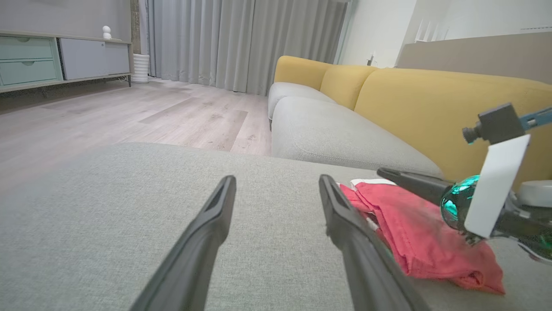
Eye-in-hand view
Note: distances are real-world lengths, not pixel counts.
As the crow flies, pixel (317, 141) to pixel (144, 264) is 58.6cm.
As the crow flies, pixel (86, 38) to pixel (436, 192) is 255.5cm.
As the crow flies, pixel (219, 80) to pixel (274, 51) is 99.7cm.
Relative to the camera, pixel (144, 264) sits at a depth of 18.8cm.
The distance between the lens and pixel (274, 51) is 326.9cm.
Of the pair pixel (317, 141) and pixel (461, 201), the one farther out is pixel (317, 141).
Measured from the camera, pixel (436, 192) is 23.0cm away.
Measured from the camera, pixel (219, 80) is 342.1cm away.
